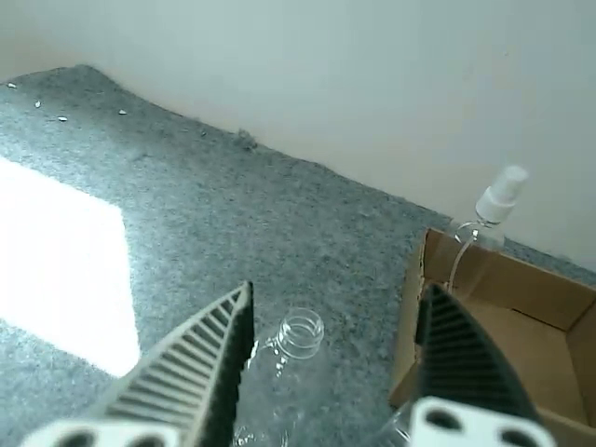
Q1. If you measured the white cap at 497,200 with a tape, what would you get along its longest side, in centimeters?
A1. 4.3 centimeters

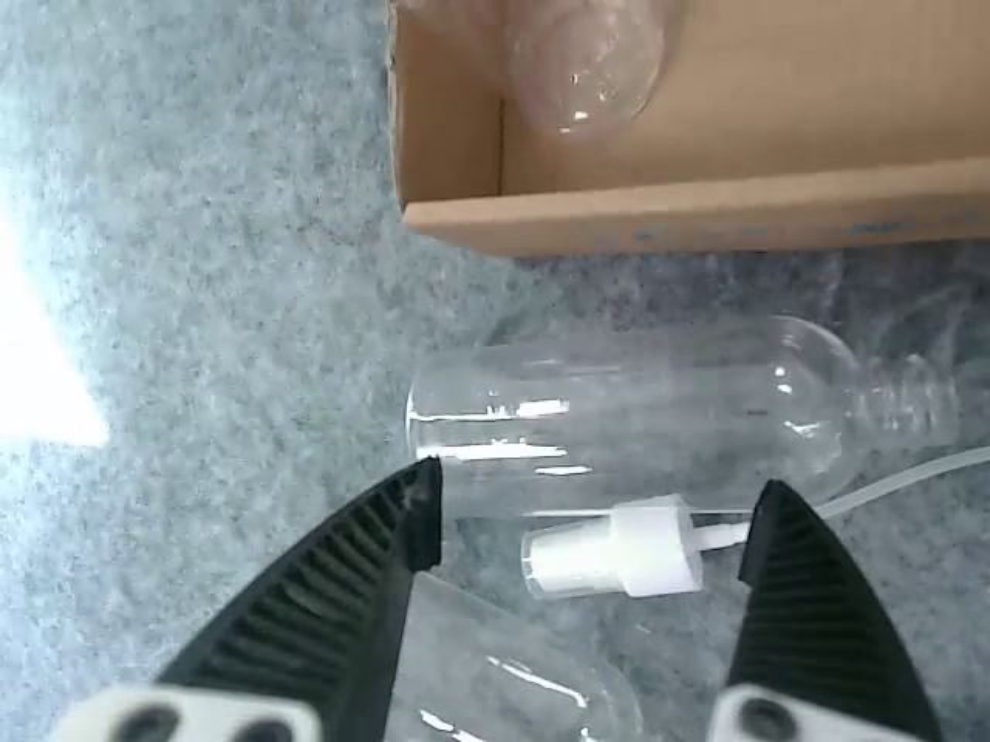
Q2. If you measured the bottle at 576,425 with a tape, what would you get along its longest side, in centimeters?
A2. 13.9 centimeters

